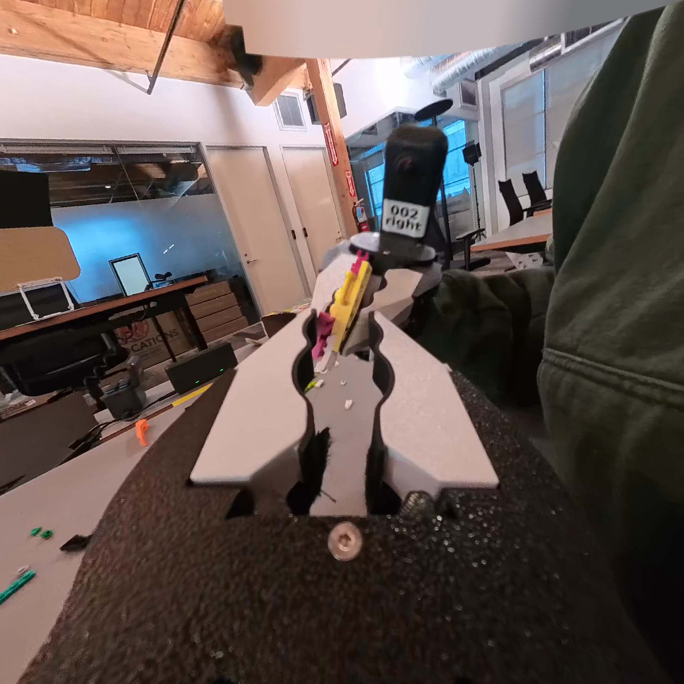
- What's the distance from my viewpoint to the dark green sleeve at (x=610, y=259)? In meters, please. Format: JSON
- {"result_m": 0.14}
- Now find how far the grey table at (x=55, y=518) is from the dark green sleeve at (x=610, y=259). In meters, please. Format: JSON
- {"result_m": 0.52}
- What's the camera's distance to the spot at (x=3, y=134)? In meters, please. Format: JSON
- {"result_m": 2.55}
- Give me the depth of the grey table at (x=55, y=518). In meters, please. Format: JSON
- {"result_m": 0.31}
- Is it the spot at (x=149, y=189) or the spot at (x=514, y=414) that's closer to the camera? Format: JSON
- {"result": "spot at (x=514, y=414)"}
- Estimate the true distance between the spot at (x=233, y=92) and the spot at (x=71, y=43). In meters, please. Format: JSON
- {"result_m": 1.65}
